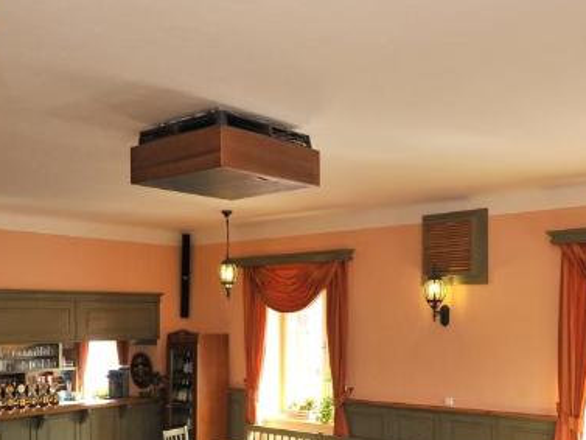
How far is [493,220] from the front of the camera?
6.27 m

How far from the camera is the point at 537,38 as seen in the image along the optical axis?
9.14 feet

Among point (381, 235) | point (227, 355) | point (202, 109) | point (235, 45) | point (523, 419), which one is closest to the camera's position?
point (235, 45)

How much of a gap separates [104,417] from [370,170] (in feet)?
14.9

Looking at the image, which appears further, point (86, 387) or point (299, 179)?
point (86, 387)

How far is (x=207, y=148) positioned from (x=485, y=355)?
3.60m

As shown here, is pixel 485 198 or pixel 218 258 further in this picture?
pixel 218 258

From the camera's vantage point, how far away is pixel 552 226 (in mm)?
5885

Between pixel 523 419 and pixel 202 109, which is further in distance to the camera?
pixel 523 419

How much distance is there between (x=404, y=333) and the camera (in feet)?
22.2

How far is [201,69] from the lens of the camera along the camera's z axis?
3173 millimetres

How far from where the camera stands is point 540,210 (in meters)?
5.98

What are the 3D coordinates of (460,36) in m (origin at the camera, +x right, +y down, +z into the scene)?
(0.61, -0.65, 2.78)

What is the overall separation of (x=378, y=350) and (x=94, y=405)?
10.6 ft

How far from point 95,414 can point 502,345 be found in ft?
14.5

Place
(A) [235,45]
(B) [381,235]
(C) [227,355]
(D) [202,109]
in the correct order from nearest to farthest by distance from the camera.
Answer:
(A) [235,45]
(D) [202,109]
(B) [381,235]
(C) [227,355]

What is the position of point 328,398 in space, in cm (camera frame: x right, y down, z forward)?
(37, 184, 744)

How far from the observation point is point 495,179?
5599 millimetres

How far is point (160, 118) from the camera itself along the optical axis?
393 cm

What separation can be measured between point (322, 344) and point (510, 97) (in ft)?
15.3

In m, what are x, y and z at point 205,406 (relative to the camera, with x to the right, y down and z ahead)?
(-0.96, 2.09, 8.14)

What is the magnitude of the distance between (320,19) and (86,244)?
6.07m

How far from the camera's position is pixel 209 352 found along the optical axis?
27.2 feet
